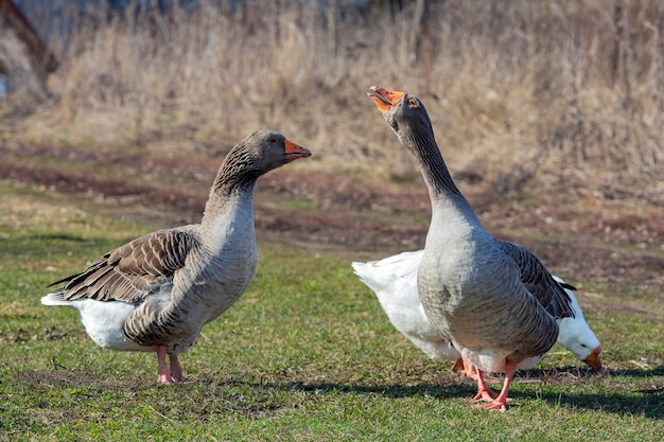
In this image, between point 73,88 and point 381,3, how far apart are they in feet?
61.9

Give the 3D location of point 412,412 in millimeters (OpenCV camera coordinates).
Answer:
(457, 1095, 9680)

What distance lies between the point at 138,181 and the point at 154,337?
2190 centimetres

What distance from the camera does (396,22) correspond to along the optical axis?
123 feet

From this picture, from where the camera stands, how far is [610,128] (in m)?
26.9

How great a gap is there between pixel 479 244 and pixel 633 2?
21.9 meters

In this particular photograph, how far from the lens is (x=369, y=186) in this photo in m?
30.6

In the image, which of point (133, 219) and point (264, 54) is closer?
point (133, 219)

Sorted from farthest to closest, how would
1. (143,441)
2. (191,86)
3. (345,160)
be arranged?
1. (191,86)
2. (345,160)
3. (143,441)

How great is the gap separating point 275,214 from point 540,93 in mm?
5653

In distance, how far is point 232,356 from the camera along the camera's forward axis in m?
12.3

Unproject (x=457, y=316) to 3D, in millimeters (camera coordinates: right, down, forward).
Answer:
(680, 516, 9180)

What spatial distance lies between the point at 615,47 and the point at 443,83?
3.83 m

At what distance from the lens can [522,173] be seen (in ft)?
92.2

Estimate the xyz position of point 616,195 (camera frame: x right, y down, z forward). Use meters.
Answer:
(4.37, -0.39, 26.06)

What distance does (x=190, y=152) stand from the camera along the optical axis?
36375mm

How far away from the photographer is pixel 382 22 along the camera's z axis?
38125mm

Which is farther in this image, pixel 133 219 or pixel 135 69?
pixel 135 69

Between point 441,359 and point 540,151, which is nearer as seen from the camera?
point 441,359

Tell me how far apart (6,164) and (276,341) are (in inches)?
847

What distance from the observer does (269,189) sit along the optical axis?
101 feet

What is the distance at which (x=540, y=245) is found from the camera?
73.8ft

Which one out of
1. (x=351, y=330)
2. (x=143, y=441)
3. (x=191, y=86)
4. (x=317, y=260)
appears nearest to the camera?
(x=143, y=441)
